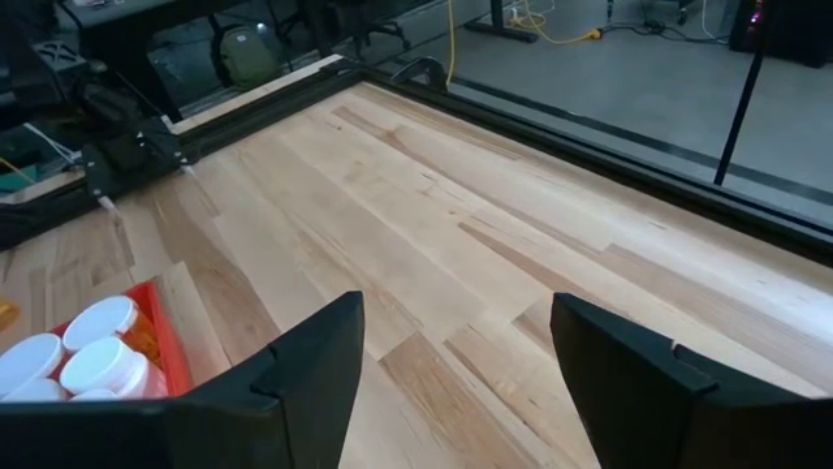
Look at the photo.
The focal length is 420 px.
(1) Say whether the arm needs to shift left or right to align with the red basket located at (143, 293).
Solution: left
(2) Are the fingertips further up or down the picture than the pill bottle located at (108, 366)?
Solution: up
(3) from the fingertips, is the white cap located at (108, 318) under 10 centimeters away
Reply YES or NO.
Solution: NO
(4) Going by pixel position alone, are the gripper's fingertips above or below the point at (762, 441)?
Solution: above
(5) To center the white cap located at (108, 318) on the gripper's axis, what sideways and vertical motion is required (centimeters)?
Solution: 22.9 to the left, then 9.9 down
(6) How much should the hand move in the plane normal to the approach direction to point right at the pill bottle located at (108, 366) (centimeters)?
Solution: 20.2 to the left, then 10.7 down
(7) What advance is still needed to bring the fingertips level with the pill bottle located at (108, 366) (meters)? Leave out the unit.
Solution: 0.112
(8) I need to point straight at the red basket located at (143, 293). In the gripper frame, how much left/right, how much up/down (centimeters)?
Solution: 23.0 to the left, then 10.1 down
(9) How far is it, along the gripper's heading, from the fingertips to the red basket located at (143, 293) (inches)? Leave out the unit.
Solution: 7.6
